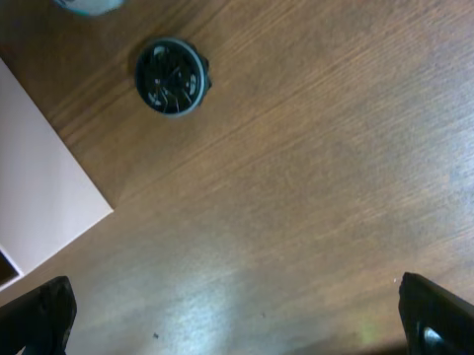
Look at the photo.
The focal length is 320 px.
| measured fingertip distance to the small black wheel seen at (173, 68) | 170 mm |
